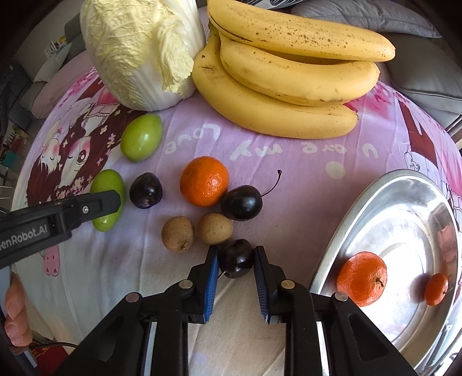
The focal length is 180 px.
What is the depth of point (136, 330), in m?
0.047
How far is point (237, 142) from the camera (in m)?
0.145
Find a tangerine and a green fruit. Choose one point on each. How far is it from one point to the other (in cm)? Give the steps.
Tangerine: at (204, 180), depth ≈ 11.3 cm
Green fruit: at (141, 136), depth ≈ 13.2 cm
Difference in the image plane ≈ 7.6 cm
Depth difference = 13.2 - 11.3 = 1.9 cm
Total distance = sqrt(difference in the image plane^2 + depth difference^2) = sqrt(7.6^2 + 1.9^2) = 7.8 cm
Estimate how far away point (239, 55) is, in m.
0.097
